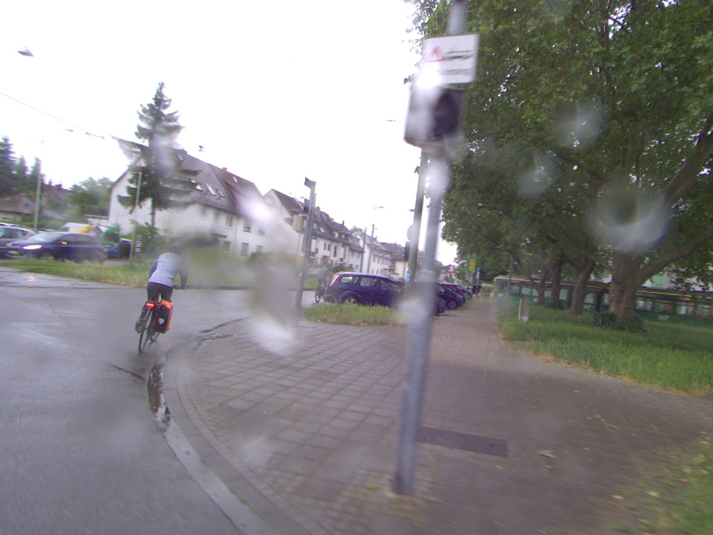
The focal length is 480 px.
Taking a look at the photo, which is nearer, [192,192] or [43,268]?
[43,268]

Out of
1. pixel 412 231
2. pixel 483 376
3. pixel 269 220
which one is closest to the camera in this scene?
pixel 483 376

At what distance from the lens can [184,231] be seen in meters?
50.3

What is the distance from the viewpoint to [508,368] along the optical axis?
29.5 ft

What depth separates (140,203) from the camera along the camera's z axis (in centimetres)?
4226

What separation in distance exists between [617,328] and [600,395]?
411 inches

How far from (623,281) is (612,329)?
2510 millimetres

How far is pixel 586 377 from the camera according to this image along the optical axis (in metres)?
8.77

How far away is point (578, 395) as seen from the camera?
724 cm

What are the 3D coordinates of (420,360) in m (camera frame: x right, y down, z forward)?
(1.23, 1.71, 9.13)

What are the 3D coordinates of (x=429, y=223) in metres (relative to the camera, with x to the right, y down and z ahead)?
(0.53, -0.31, 3.47)

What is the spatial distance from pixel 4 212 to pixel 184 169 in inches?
891

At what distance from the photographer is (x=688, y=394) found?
8.01m

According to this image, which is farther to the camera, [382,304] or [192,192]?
[192,192]

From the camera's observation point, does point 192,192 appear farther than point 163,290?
Yes

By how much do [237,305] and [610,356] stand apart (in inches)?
440

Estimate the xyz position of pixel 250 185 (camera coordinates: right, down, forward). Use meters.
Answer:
(-14.97, -11.23, 69.93)

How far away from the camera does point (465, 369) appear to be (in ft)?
28.3

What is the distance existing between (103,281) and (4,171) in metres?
61.0

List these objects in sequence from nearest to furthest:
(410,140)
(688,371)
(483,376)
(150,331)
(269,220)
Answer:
(410,140), (150,331), (483,376), (688,371), (269,220)

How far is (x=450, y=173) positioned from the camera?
11.2 feet

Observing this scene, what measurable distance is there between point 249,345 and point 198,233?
45.3 metres

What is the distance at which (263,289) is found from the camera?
24.6 meters
